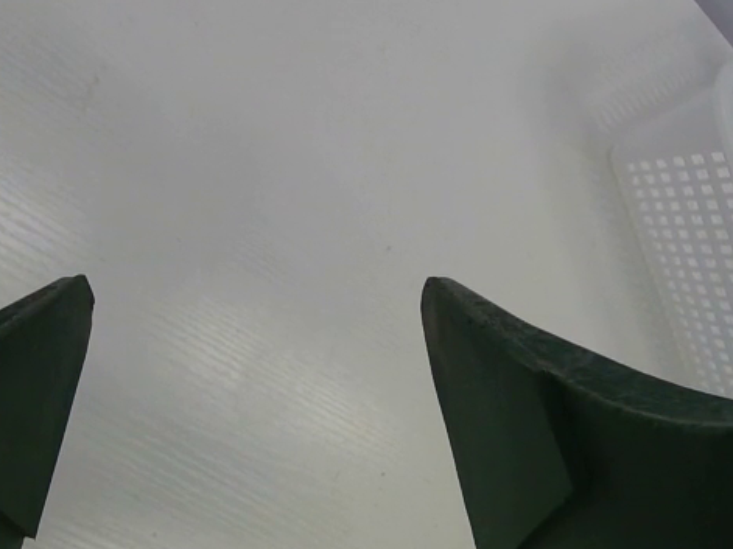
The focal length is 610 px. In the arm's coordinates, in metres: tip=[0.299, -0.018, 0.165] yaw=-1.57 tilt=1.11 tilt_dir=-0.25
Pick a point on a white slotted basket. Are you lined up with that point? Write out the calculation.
White slotted basket: at (696, 167)
Where the gripper would land if it went straight down: (119, 305)
Gap right in the image ≈ 0.347 m
Gap up in the image ≈ 0.089 m
Image right, in the arm's axes = (cos(yaw), sin(yaw)) = (cos(-1.57), sin(-1.57)) = (0.001, -1.000)
Image up, in the arm's axes = (-sin(yaw), cos(yaw)) = (1.000, 0.001)
Move = gap right × image right + gap up × image up = 0.347 × (0.001, -1.000) + 0.089 × (1.000, 0.001) = (0.089, -0.347) m
Goal = tip + move = (0.299, -0.018) + (0.089, -0.347) = (0.388, -0.365) m
Length of the move = √(0.089² + (-0.347)²) = 0.358 m
Lined up (within 0.02 m)? 0.358 ≥ 0.02, so no
